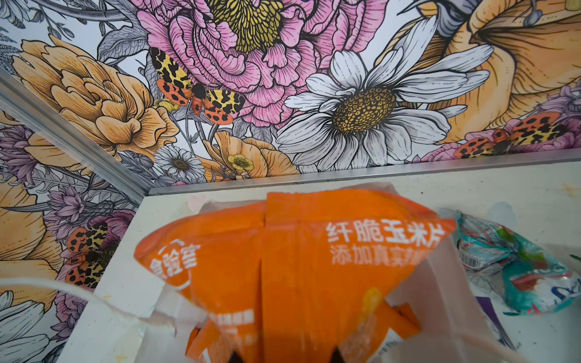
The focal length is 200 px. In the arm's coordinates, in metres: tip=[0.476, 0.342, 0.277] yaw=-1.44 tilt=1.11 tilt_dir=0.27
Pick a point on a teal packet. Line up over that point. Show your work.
Teal packet: at (518, 276)
Spot straight below the gripper: (282, 309)
Error right in the picture ~ 0.229 m
Error up in the picture ~ 0.050 m
Picture right, in the arm's axes = (cos(yaw), sin(yaw)) = (cos(-1.44), sin(-1.44)) = (0.130, -0.991)
Picture up, in the arm's axes = (-sin(yaw), cos(yaw)) = (0.991, 0.130)
Move = error right * picture right + error up * picture up = 0.229 * (0.130, -0.991) + 0.050 * (0.991, 0.130) = (0.079, -0.220) m
Target = tip + move = (0.476, 0.342) + (0.079, -0.220) = (0.555, 0.122) m
Distance to move = sqrt(0.079**2 + (-0.220)**2) = 0.234 m
Lined up already (within 0.02 m)? 0.234 >= 0.02, so no
